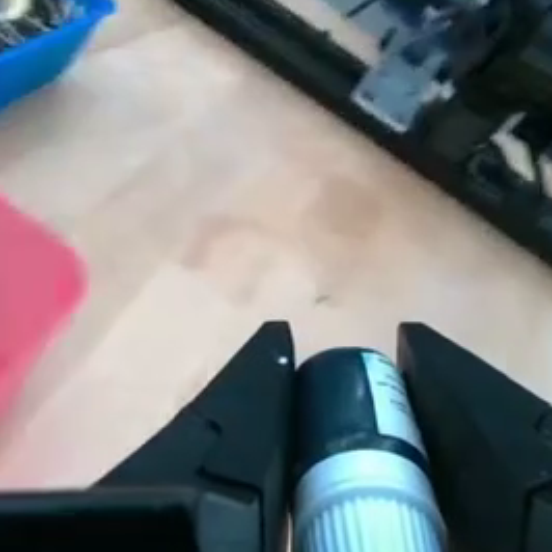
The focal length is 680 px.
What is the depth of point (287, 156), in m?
0.465
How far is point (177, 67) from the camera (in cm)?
47.4
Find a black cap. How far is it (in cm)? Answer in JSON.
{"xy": [355, 453], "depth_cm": 7.6}
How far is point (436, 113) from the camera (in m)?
0.521
